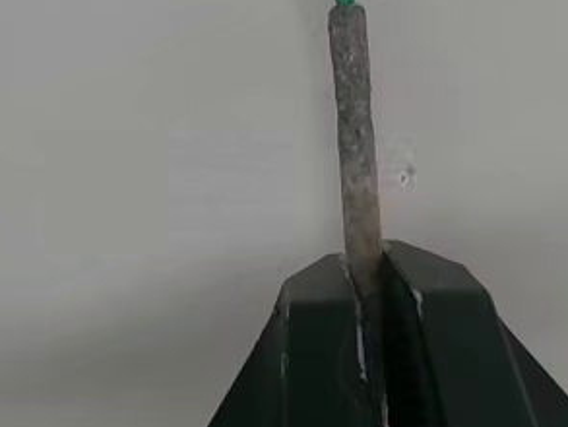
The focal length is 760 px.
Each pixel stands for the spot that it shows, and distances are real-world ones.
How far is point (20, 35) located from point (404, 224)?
0.06m

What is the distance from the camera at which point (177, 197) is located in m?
0.11

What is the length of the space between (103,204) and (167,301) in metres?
0.02

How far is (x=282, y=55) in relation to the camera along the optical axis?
0.348 feet

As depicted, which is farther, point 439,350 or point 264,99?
point 264,99

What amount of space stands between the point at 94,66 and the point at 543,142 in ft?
0.21

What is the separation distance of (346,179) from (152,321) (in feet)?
0.11

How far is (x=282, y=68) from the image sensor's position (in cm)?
10.6

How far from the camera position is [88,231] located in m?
0.11

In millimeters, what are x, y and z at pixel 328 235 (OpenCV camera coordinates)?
(6, 3, 105)

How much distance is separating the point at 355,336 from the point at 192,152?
45 mm

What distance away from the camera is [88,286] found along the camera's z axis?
0.353 ft

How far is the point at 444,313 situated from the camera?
0.244 feet

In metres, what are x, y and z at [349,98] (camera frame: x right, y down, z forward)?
(0.009, -0.016, 0.105)

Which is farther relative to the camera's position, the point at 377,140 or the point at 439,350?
the point at 377,140

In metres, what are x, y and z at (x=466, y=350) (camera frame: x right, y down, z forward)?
(0.017, 0.013, 0.070)

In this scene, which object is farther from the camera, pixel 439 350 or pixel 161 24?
pixel 161 24

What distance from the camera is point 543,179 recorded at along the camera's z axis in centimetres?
10.5

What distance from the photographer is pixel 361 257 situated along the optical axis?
97 millimetres

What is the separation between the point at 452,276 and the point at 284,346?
0.02 meters

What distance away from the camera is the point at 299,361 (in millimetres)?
69
